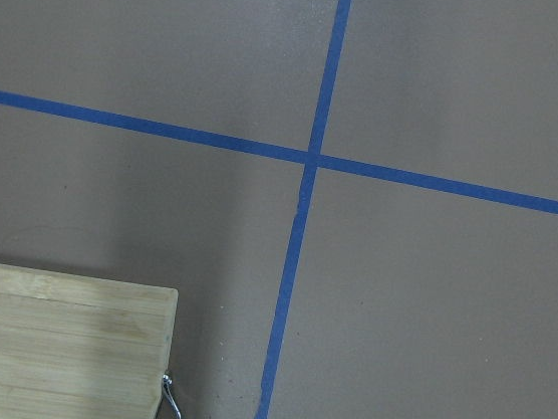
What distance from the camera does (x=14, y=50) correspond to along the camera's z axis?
366 millimetres

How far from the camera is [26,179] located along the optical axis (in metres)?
0.37

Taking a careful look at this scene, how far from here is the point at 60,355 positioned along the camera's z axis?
1.139ft

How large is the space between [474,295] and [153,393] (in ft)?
0.85

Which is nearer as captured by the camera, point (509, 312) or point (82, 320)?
point (82, 320)

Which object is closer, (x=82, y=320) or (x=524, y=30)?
(x=82, y=320)

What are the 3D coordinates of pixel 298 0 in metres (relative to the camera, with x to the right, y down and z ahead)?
(0.016, -0.168, 0.368)

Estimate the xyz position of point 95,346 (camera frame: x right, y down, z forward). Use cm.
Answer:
(-13.7, 10.2, 34.8)

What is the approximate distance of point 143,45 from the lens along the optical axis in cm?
36.7

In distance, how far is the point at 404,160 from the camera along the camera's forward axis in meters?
0.37

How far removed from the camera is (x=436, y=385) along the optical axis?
1.212 ft

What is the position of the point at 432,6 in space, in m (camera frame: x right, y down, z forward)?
(0.123, -0.163, 0.369)

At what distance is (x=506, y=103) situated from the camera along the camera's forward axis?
370 millimetres

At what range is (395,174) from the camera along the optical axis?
36.9cm

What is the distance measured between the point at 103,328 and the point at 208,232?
10.5 cm

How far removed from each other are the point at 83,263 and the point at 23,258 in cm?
4.8

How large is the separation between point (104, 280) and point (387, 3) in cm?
31.1

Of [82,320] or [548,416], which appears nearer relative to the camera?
[82,320]

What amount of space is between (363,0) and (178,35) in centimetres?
15.1

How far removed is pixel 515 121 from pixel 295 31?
0.623 feet

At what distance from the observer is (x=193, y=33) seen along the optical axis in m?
0.37
